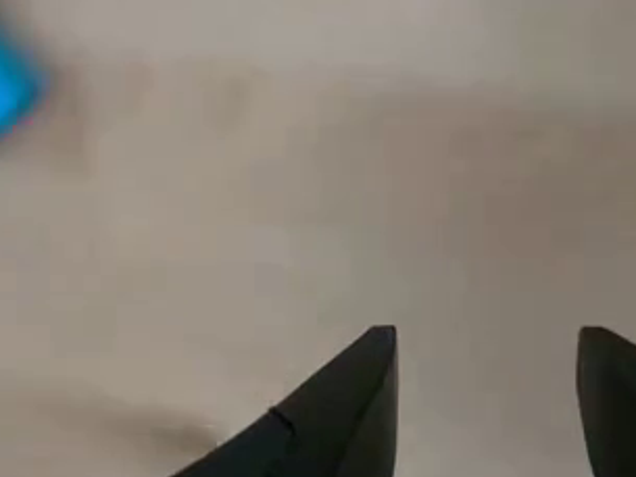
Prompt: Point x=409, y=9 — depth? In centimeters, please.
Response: 13.5 cm

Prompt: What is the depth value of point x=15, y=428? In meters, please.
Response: 0.226 m

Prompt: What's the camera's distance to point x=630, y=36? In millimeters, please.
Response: 121 mm

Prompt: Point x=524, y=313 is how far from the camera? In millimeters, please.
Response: 150 mm

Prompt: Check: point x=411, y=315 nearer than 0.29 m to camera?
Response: Yep

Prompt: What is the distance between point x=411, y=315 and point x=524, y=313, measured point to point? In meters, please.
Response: 0.027 m

